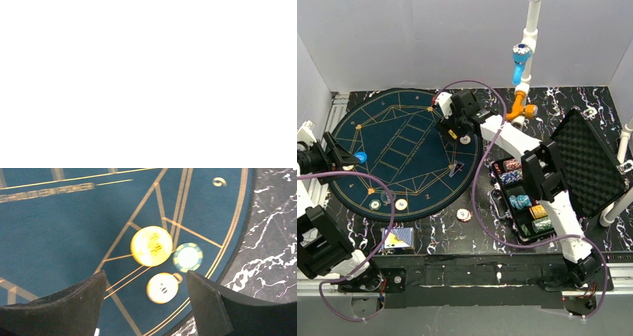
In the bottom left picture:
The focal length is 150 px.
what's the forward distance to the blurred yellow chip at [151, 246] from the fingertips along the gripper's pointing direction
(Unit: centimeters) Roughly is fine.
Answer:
Roughly 5 centimeters.
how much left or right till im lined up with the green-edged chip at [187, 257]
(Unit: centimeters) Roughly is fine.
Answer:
6 centimeters to the right, roughly.
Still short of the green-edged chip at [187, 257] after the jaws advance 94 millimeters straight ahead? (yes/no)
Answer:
No.
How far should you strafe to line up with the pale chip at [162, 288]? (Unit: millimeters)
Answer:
21 millimeters to the right to line up with the pale chip at [162, 288].
